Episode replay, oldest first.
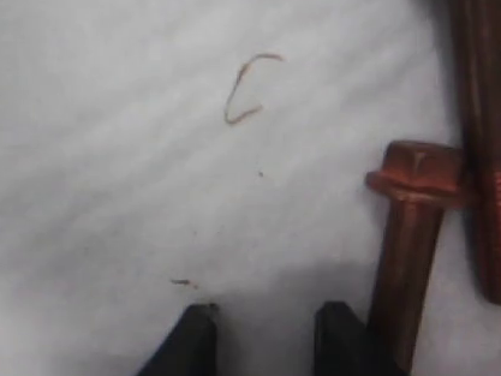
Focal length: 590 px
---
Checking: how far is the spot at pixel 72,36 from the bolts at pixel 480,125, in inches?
3.0
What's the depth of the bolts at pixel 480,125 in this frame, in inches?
4.1
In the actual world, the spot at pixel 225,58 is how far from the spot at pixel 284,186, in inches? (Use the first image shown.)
1.1
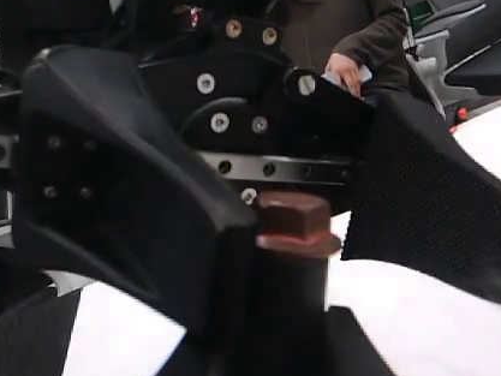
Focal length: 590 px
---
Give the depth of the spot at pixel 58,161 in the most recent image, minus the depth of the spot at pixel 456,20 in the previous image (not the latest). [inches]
1.0
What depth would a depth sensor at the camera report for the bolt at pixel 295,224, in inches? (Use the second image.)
4.1
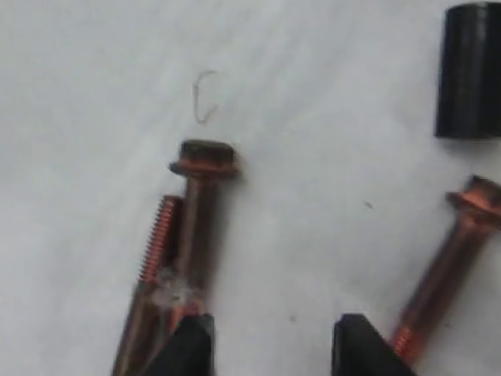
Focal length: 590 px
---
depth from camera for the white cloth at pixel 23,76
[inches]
7.3
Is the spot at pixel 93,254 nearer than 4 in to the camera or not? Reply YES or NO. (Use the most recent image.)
NO.
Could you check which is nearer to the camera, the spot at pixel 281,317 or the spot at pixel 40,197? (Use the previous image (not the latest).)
spot at pixel 281,317
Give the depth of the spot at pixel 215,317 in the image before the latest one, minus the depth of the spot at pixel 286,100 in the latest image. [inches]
-2.6
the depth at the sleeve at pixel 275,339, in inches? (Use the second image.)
4.3
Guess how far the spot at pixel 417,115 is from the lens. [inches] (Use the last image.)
6.4
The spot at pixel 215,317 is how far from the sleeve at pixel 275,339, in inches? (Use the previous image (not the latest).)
0.5
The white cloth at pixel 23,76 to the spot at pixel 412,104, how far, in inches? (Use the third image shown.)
4.6
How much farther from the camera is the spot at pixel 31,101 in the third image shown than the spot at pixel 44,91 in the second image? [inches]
2.6
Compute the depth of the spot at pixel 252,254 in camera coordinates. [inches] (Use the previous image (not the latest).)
4.0
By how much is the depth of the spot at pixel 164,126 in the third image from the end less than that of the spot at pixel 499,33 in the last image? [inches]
1.0
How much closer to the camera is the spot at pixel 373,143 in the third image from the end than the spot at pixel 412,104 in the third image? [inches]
2.0
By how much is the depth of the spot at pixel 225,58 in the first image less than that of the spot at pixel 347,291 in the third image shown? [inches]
2.4
